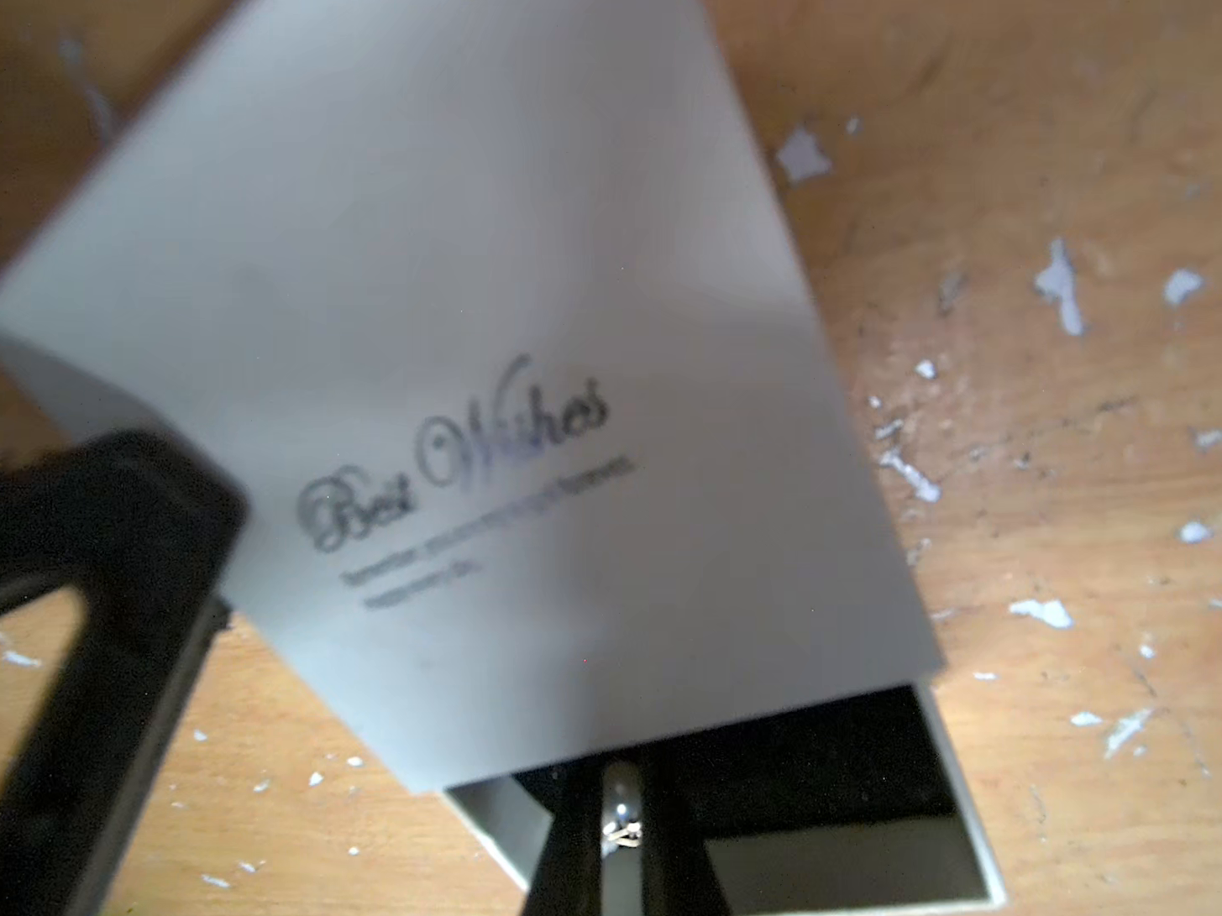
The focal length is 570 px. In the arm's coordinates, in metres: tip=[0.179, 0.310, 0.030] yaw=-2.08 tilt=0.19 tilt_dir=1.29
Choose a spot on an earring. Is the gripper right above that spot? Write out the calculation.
Earring: at (621, 829)
Going straight down, the gripper lands at: (628, 788)
Offset right in the image ≈ -0.001 m
Offset up in the image ≈ -0.011 m
Image right, in the arm's axes = (cos(yaw), sin(yaw)) = (cos(-2.08), sin(-2.08)) = (-0.487, -0.873)
Image up, in the arm's axes = (-sin(yaw), cos(yaw)) = (0.873, -0.487)
Move = offset right × image right + offset up × image up = -0.001 × (-0.487, -0.873) + (-0.011) × (0.873, -0.487) = (-0.009, 0.006) m
Target = tip + move = (0.179, 0.310) + (-0.009, 0.006) = (0.170, 0.316) m
Distance to move = √((-0.009)² + 0.006²) = 0.011 m
Lined up (within 0.02 m)? 0.011 < 0.02, so yes
